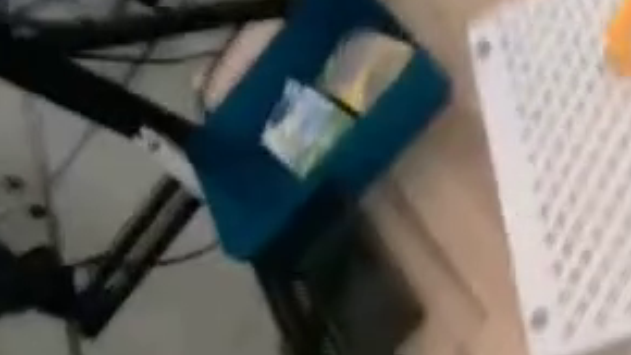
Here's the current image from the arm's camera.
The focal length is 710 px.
Q1. Q: distance between the surface at (320,160) and the surface at (566,170)? I need it in cm. A rough figure will do.
A1. 30

Q2. Say the depth of the surface at (566,170). I need it in cm. A rough figure will do.
A2. 33

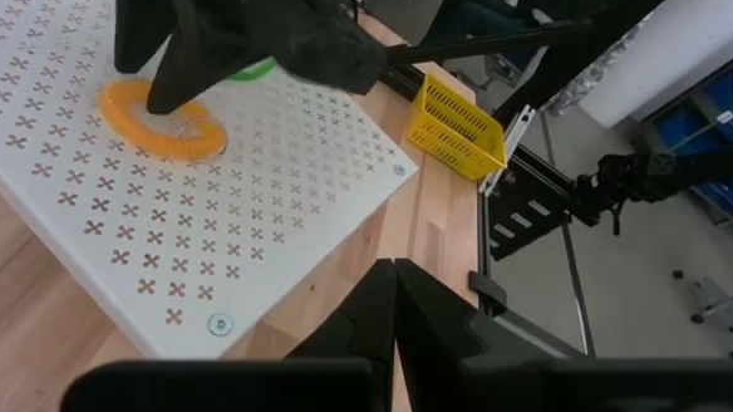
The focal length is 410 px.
Q3. Q: distance between the surface at (383,274) and the surface at (14,89)? I need it in cm. A rough figure will do.
A3. 19

Q4. Say the depth of the surface at (14,89). I need it in cm. A rough figure will do.
A4. 17

